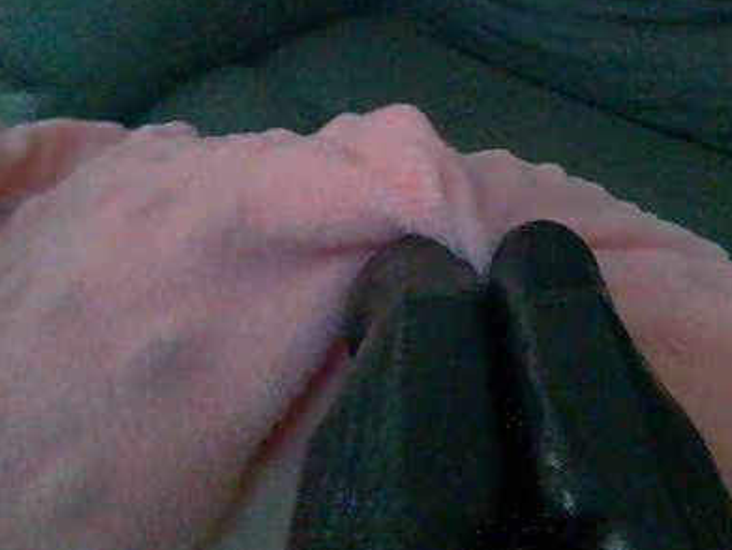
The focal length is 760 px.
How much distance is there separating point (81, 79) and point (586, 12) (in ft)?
1.771

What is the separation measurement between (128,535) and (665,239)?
0.315 ft

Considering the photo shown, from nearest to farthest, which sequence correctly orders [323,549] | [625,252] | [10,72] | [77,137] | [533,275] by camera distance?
[323,549], [533,275], [625,252], [77,137], [10,72]

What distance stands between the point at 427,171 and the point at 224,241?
0.029 m

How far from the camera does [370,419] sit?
6.5cm

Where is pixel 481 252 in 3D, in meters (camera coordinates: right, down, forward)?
(0.014, -0.003, 0.094)

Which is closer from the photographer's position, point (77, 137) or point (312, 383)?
point (312, 383)

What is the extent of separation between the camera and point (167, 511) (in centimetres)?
8.9

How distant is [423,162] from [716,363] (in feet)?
0.155

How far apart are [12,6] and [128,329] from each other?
0.548 metres

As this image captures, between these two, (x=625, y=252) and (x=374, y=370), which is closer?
(x=374, y=370)

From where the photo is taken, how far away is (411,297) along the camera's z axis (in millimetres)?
76

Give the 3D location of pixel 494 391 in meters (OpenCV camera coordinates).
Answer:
(0.012, 0.011, 0.069)

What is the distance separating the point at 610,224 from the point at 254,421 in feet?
0.224

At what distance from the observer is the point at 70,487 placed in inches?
3.51

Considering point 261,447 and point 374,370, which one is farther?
point 261,447

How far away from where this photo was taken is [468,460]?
61mm

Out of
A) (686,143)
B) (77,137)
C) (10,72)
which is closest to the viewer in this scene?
(77,137)

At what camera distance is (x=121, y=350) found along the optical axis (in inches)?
3.88

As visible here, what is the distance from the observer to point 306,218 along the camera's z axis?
0.102 meters

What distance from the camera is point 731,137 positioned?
0.829 meters

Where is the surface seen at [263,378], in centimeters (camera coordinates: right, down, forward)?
(-1.3, 1.3, 9.6)

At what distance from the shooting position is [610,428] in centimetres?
6.3
